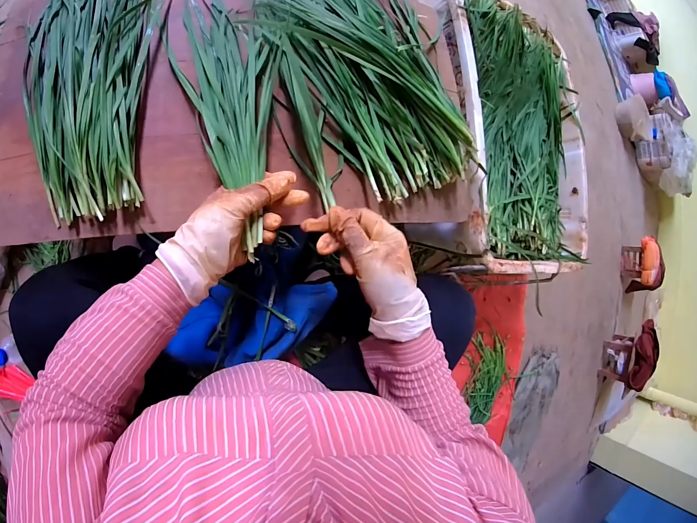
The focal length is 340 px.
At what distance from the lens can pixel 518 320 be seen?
115.4cm

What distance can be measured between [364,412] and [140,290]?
246mm

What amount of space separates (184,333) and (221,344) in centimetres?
6.5

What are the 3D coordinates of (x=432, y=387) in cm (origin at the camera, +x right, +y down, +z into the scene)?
(9.1, 13.0, 32.6)

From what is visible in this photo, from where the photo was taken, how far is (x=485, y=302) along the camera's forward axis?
1086 millimetres

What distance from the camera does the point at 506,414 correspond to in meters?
1.151

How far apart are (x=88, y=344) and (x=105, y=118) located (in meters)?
0.245

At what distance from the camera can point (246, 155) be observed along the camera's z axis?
0.331m

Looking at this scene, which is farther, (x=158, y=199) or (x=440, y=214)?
(x=440, y=214)

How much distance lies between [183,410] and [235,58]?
0.418m

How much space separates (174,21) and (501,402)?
1497 millimetres

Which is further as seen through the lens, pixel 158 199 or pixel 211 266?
pixel 158 199

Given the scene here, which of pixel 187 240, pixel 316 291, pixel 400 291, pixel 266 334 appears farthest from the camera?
pixel 316 291

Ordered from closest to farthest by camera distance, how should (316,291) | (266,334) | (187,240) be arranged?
1. (187,240)
2. (266,334)
3. (316,291)

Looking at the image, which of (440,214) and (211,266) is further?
(440,214)

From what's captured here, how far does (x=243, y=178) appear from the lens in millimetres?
327

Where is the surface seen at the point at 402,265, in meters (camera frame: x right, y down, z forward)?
(0.051, 0.004, 0.313)

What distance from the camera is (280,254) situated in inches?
25.55

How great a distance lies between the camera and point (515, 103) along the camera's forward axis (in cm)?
67.8

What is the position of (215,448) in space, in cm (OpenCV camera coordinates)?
(-11.0, 16.5, 24.2)

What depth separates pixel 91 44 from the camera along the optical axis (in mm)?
253

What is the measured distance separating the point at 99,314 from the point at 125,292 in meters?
0.031

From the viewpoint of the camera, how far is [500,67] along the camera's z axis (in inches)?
24.24
